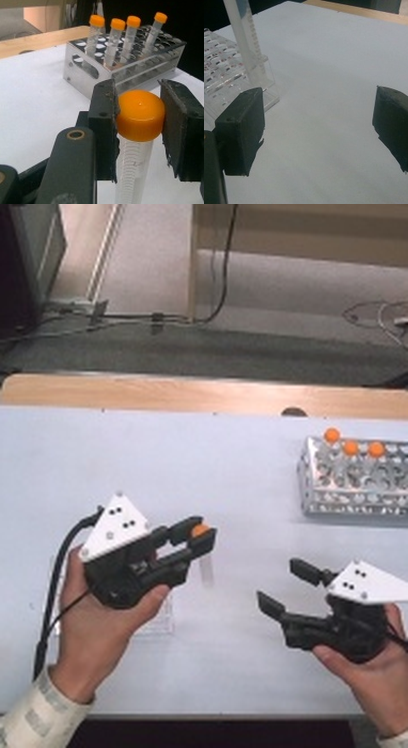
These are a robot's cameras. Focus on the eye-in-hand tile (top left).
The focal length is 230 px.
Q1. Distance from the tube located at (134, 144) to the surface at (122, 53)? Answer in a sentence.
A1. The tube located at (134, 144) lies at a distance from the surface at (122, 53) of about 11.9 in.

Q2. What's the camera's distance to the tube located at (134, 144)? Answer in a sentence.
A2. From where the picture was taken, the tube located at (134, 144) is about 4.0 in away.

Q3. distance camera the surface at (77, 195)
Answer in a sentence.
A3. The surface at (77, 195) lies at roughly 2.0 in from the camera.

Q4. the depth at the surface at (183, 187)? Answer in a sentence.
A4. The range from the camera to the surface at (183, 187) is 11.5 in.

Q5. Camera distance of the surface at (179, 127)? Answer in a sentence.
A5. In camera coordinates, the surface at (179, 127) has a depth of 3.2 in.

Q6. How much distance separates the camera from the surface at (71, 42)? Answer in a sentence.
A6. From where the picture was taken, the surface at (71, 42) is about 15.3 in away.

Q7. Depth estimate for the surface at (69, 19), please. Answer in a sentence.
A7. The camera depth at the surface at (69, 19) is 70.7 in.

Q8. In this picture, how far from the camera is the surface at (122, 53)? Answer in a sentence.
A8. In this image, the depth of the surface at (122, 53) is roughly 15.2 in.

